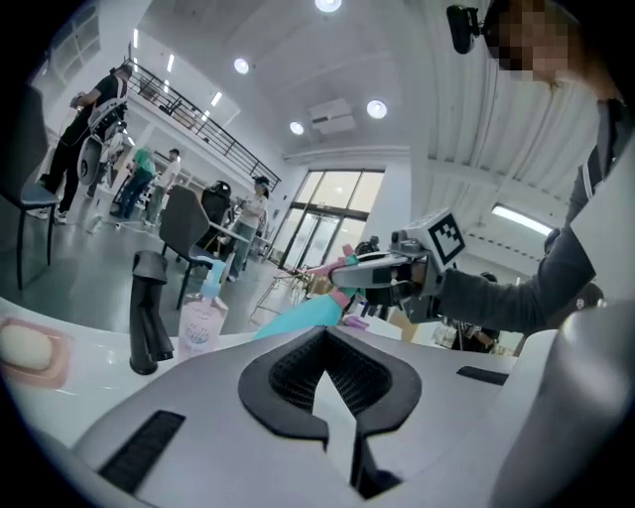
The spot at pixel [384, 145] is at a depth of 146 in.
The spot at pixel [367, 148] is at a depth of 155 in.
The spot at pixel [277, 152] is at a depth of 214 in.
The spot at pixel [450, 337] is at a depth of 89 in.
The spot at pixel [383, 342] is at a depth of 3 in.
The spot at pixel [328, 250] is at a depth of 174 in.
